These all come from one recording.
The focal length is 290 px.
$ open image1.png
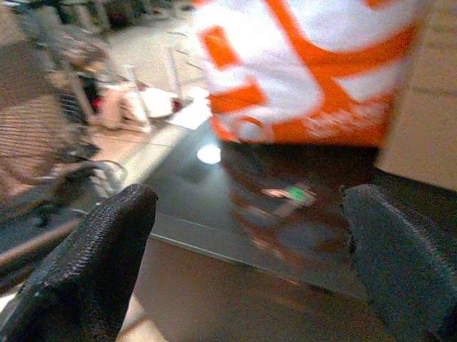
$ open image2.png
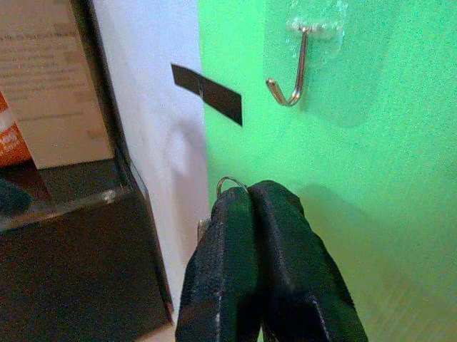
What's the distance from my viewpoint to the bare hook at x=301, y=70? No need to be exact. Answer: ~0.11 m
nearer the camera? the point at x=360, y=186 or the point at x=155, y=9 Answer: the point at x=360, y=186
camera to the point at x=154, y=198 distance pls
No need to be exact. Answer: ~0.55 m
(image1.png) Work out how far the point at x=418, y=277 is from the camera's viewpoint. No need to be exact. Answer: ~0.07 m
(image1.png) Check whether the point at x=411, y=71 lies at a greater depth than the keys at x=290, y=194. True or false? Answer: false
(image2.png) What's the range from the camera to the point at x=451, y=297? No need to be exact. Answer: ~0.08 m
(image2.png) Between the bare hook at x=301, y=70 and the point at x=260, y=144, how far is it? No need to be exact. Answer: ~0.05 m
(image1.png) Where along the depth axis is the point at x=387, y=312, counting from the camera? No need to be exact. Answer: ~0.08 m
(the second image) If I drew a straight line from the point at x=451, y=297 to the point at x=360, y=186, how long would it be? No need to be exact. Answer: ~0.04 m
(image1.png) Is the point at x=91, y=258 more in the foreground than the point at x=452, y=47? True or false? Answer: true
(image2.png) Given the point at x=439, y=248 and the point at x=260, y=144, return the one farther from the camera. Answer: the point at x=260, y=144
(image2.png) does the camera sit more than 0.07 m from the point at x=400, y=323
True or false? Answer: true
